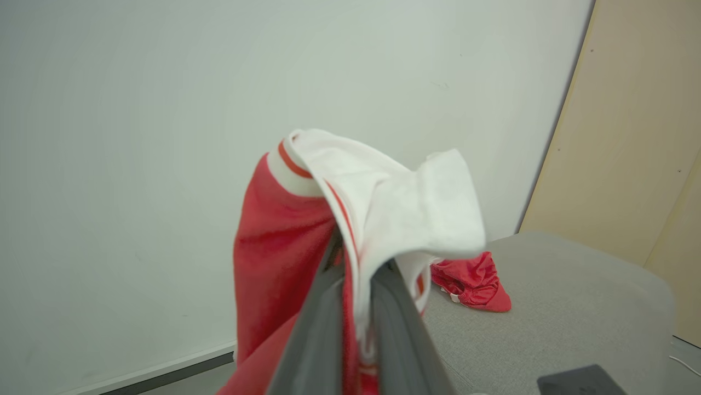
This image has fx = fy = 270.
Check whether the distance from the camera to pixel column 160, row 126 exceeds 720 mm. nope
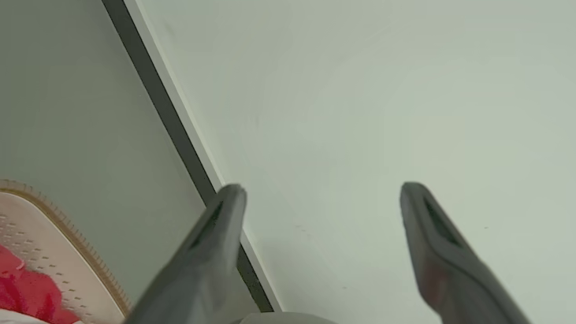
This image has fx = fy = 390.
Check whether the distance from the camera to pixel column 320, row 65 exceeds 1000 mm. nope
